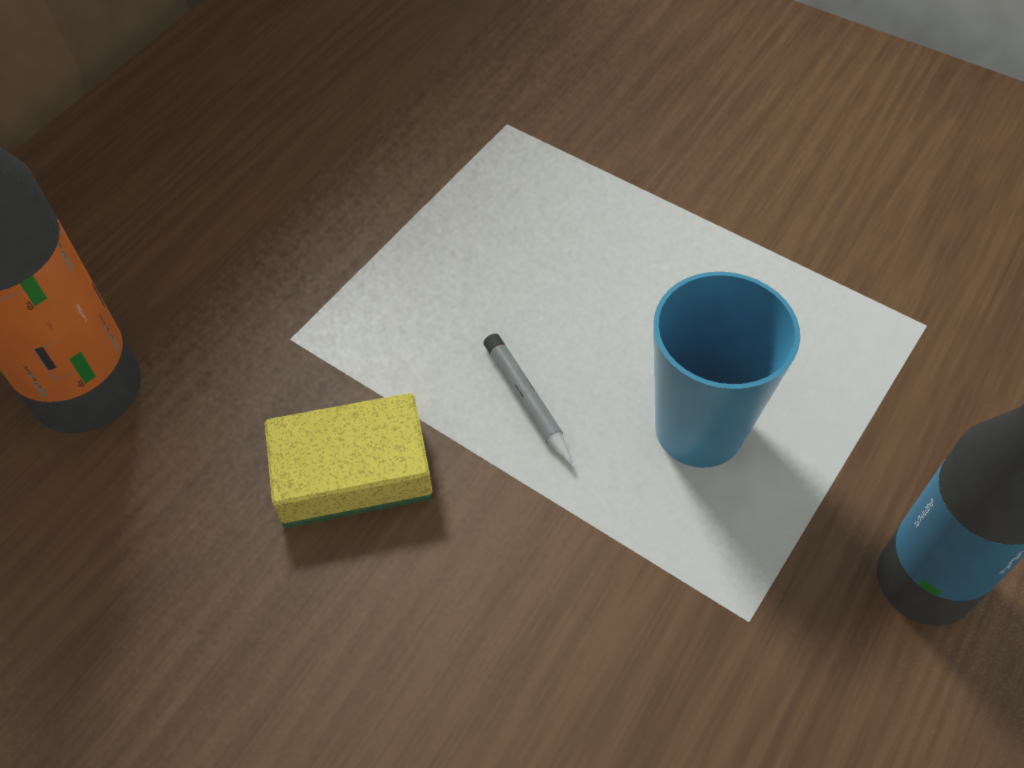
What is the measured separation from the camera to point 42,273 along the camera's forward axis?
0.58 metres

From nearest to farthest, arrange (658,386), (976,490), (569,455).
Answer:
(976,490) → (658,386) → (569,455)

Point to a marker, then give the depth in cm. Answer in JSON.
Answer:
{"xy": [527, 395], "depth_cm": 69.3}

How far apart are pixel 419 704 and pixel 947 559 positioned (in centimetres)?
30.4

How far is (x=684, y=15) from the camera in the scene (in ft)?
3.06

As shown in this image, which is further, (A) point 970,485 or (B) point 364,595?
(B) point 364,595

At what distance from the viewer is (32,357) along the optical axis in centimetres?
62.3

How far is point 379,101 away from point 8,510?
1.442ft

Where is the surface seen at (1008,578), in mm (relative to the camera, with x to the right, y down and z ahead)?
(304, 119, 630)

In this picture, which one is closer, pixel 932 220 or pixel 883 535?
pixel 883 535

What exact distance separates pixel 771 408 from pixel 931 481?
157 millimetres

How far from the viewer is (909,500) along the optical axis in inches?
26.00

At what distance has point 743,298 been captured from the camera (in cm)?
62.8

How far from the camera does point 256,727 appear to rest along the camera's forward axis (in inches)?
23.10

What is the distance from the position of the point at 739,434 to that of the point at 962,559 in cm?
14.8

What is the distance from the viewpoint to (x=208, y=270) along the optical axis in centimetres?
77.4

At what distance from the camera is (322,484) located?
0.63 m

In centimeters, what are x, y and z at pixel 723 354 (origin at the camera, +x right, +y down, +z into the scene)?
(13.8, -1.9, 66.9)

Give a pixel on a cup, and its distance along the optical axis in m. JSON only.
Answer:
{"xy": [718, 348], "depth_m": 0.667}
